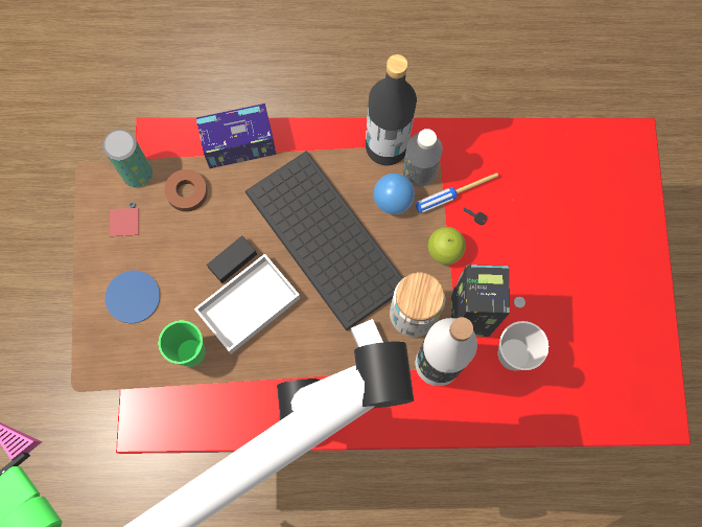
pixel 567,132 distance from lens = 157 centimetres
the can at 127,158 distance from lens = 141 centimetres
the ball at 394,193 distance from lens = 146 centimetres
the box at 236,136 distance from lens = 148 centimetres
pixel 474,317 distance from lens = 132 centimetres
